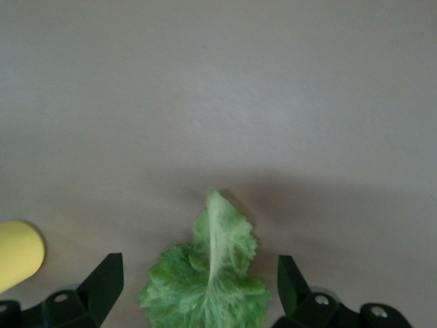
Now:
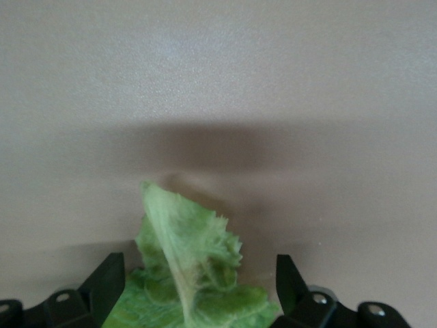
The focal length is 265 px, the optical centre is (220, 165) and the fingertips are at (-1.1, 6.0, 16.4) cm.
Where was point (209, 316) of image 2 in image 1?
[224, 286]
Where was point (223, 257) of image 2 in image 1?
[243, 249]
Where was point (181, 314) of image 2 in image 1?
[207, 280]
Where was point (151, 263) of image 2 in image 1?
[197, 241]
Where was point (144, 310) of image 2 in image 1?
[183, 271]
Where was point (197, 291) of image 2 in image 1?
[221, 267]
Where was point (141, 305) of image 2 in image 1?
[182, 268]
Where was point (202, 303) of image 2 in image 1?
[222, 276]
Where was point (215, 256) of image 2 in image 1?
[238, 247]
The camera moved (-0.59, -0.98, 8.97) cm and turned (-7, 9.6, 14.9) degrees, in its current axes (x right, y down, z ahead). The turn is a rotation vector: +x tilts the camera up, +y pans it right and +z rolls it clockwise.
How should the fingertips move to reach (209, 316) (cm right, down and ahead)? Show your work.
In image 1: (224, 286)
Lens distortion: small
Corrected for the turn = (224, 286) rotated by (7, -9.6, -14.9) degrees = (206, 250)
Disparity in y = 250 − 316 = -66 px
Pixels from centre = 250 − 165 = 85 px
Depth = (focal length × move down − pixels from centre × move ahead) / disparity = (265 × (-0.98) − 85 × 8.97) / (-66) = (-259.7 − 762.45) / (-66) = -1022.15 / (-66) = 15.5 cm
Right of the camera = (x − centre x) × depth / focal length = (209 − 220) × 15.5 / 265 = -0.6 cm
Down from the camera = (y − centre y) × depth / focal length = (316 − 165) × 15.5 / 265 = 8.8 cm
Offset = (right, down, depth) − fingertips = (-0.6, 8.8, 15.5) − (-1.1, 6.0, 16.4) = (0.5, 2.8, -0.9) cm
Is that point where the fingertips would close? no
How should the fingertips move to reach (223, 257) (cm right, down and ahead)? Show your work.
In image 1: (243, 249)
Lens distortion: small
Corrected for the turn = (243, 249) rotated by (7, -9.6, -14.9) degrees = (215, 212)
Disparity in y = 212 − 257 = -45 px
Pixels from centre = 212 − 165 = 47 px
Depth = (focal length × move down − pixels from centre × move ahead) / disparity = (265 × (-0.98) − 47 × 8.97) / (-45) = (-259.7 − 421.59) / (-45) = -681.29 / (-45) = 15.1 cm
Right of the camera = (x − centre x) × depth / focal length = (223 − 220) × 15.1 / 265 = 0.2 cm
Down from the camera = (y − centre y) × depth / focal length = (257 − 165) × 15.1 / 265 = 5.2 cm
Offset = (right, down, depth) − fingertips = (0.2, 5.2, 15.1) − (-1.1, 6.0, 16.4) = (1.3, -0.8, -1.3) cm
Is that point where the fingertips would close? yes
